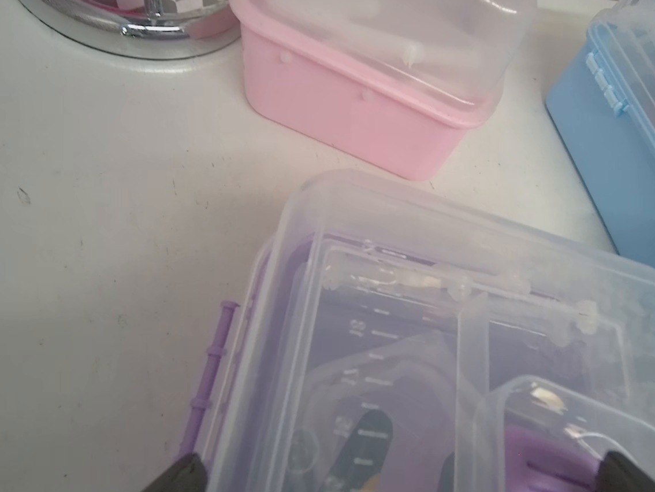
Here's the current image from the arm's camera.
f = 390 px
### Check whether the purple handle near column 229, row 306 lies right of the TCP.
nope

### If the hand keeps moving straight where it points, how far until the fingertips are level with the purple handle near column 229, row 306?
4.0 in along the approach axis.

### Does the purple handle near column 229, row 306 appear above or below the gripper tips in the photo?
The purple handle near column 229, row 306 appears above the gripper tips in the photo.

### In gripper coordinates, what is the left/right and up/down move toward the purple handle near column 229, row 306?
Shift 3.0 in to the left and 1.3 in down.

